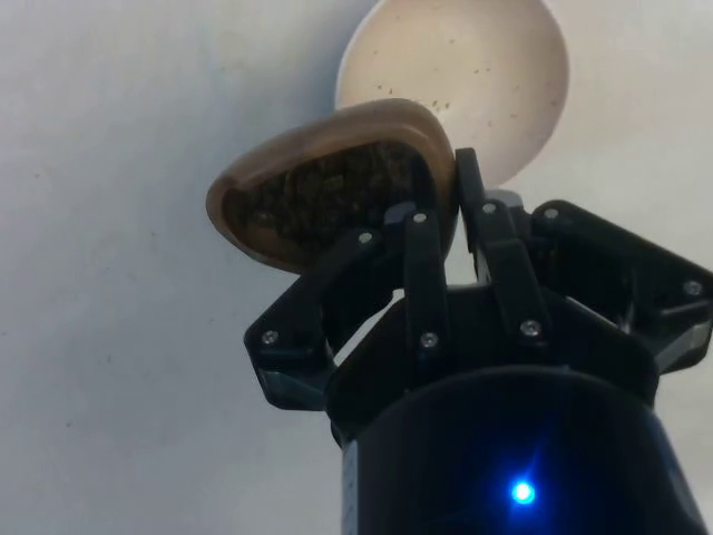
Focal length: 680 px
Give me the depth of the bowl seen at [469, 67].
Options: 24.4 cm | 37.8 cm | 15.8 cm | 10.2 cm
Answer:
37.8 cm
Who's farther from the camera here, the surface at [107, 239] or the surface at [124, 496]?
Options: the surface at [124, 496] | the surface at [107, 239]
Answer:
the surface at [124, 496]
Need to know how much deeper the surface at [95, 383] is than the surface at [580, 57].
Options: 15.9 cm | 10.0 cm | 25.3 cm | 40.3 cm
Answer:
10.0 cm
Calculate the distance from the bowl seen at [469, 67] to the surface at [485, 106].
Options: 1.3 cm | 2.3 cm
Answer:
2.3 cm
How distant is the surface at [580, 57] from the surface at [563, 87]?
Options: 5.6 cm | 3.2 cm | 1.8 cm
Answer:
5.6 cm
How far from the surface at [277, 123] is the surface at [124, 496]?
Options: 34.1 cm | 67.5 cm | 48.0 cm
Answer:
34.1 cm
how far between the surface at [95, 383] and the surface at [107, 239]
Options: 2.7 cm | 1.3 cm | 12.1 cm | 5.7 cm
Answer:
12.1 cm
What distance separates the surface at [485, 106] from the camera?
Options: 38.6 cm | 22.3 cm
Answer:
38.6 cm
